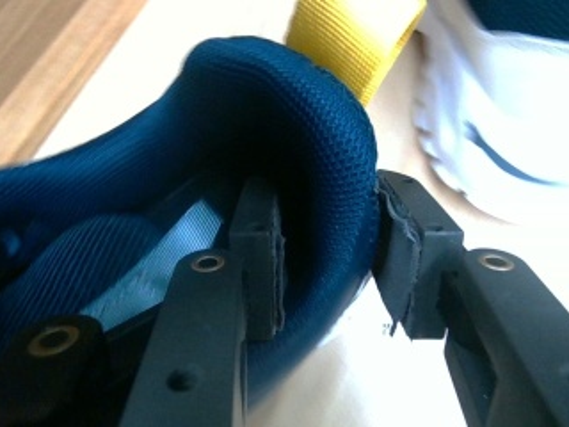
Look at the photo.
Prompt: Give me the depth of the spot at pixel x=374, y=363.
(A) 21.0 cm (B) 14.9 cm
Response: (B)

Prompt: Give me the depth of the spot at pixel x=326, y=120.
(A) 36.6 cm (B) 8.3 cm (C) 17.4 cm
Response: (B)

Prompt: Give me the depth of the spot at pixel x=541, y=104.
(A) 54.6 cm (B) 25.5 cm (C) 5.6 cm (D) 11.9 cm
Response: (D)

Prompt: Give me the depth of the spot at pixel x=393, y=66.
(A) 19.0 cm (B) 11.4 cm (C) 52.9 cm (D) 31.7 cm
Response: (A)

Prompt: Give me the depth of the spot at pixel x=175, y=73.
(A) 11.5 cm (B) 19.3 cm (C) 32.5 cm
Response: (B)

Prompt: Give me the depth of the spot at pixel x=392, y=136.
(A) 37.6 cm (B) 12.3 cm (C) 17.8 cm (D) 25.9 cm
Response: (C)

